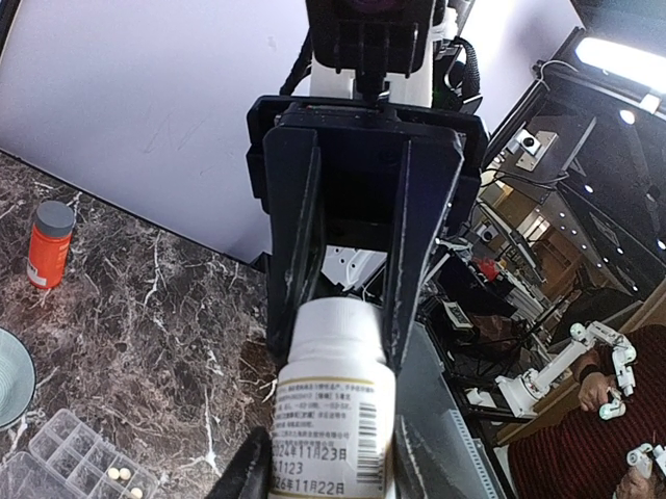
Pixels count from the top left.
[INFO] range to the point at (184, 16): 0.489 metres
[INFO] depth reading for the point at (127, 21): 0.466 metres
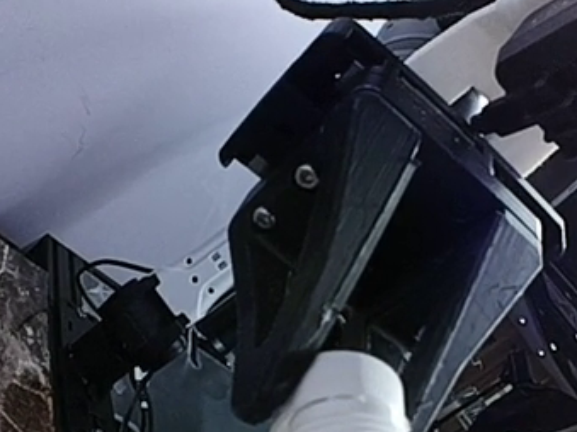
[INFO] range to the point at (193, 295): 0.544 metres
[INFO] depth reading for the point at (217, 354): 0.954 metres
